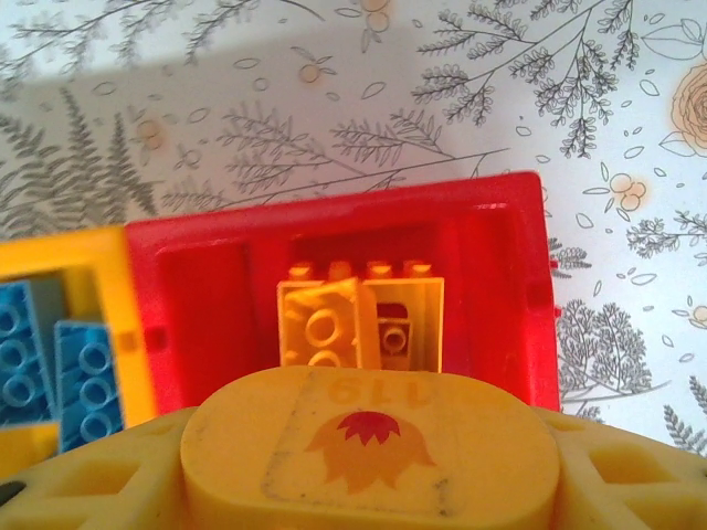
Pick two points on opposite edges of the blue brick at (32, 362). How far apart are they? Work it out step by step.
True size ~ 6.3 cm
Endpoints: (32, 279), (32, 422)
Size in the image = 422 - 279 = 143 px
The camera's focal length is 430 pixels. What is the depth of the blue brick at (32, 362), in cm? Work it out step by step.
Distance = focal length * true size / size in the image = 430 * 6.3 / 143 = 18.9 cm
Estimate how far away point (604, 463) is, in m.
0.07
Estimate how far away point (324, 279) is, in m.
0.17
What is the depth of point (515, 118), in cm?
19.1
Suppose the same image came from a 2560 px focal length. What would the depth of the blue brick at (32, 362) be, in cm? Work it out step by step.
Distance = focal length * true size / size in the image = 2560 * 6.3 / 143 = 112.8 cm
